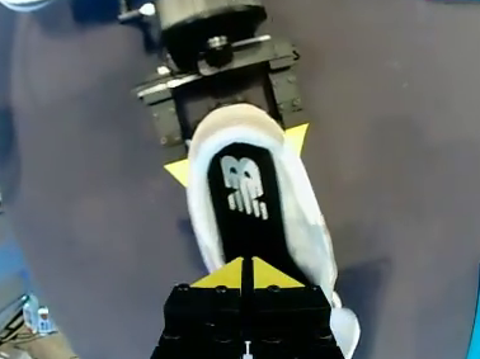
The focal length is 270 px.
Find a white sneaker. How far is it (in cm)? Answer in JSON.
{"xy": [249, 192], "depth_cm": 22.2}
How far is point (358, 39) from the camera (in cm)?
25.9
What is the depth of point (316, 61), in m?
0.259
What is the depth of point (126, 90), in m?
0.254
